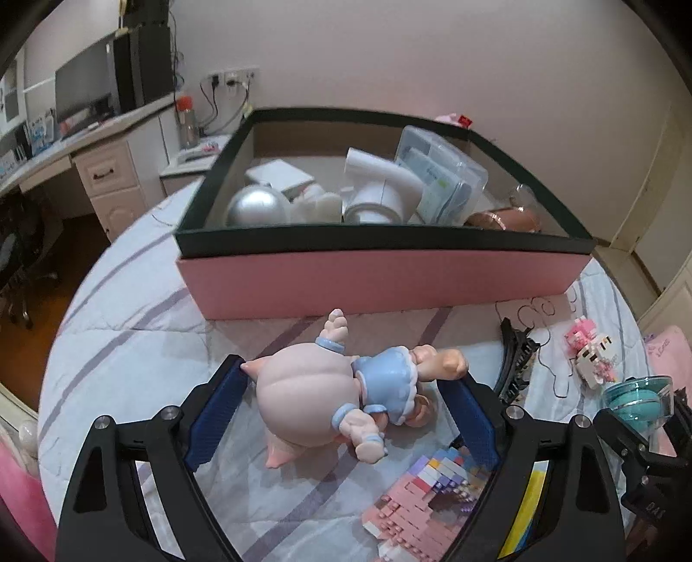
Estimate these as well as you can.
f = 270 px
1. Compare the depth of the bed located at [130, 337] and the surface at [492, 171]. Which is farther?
the surface at [492, 171]
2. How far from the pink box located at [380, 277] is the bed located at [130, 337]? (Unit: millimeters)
~141 mm
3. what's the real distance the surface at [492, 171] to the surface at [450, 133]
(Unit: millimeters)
~77 mm
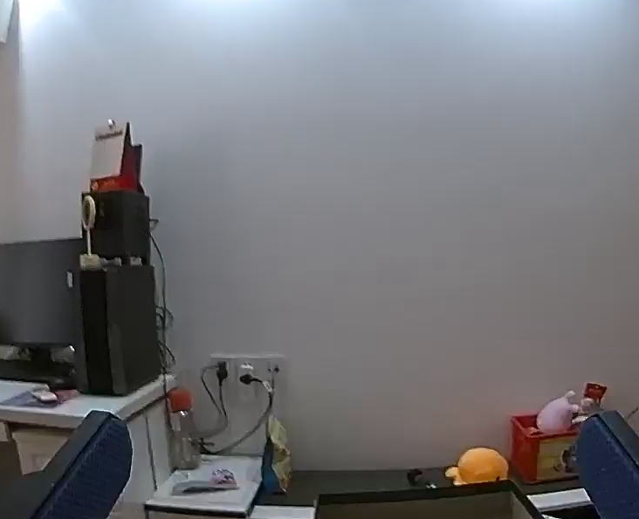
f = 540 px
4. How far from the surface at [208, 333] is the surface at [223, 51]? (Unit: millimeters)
~959 mm
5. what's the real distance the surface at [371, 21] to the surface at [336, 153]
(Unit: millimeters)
~487 mm
